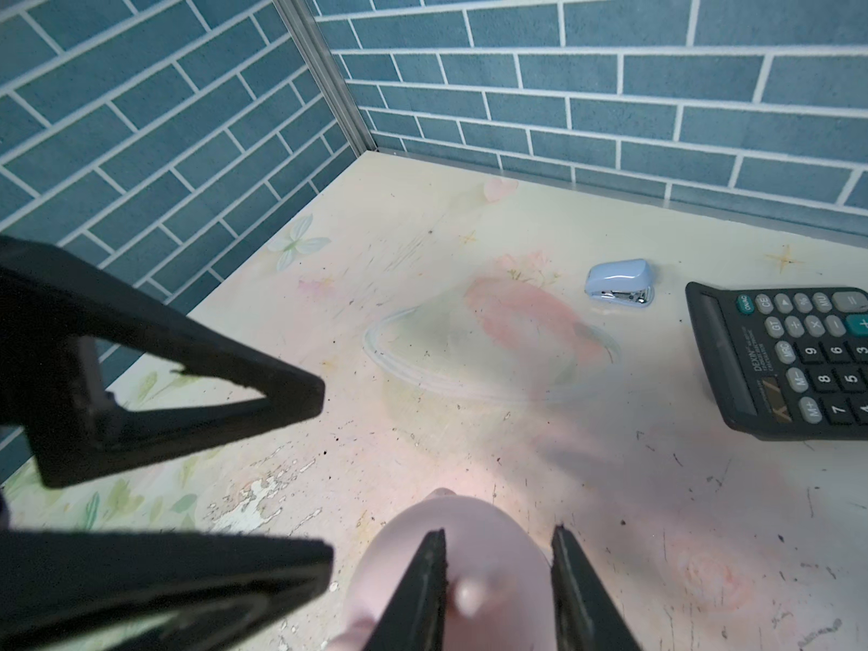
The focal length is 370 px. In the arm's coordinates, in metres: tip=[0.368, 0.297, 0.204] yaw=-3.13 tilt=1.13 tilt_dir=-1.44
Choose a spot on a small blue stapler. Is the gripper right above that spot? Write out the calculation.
Small blue stapler: at (617, 281)
Where the gripper would land: (559, 604)
Gap right in the image ≈ 0.081 m
Gap up in the image ≈ 0.230 m
Image right, in the arm's axes = (cos(yaw), sin(yaw)) = (cos(-3.13), sin(-3.13)) = (-1.000, -0.012)
Image up, in the arm's axes = (-sin(yaw), cos(yaw)) = (0.012, -1.000)
Move = gap right * image right + gap up * image up = 0.081 * (-1.000, -0.012) + 0.230 * (0.012, -1.000) = (-0.078, -0.231) m
New position = tip + move = (0.368, 0.297) + (-0.078, -0.231) = (0.290, 0.066) m
Length of the move = sqrt((-0.078)^2 + (-0.231)^2) = 0.244 m
Lined up (within 0.02 m)? 0.244 >= 0.02, so no
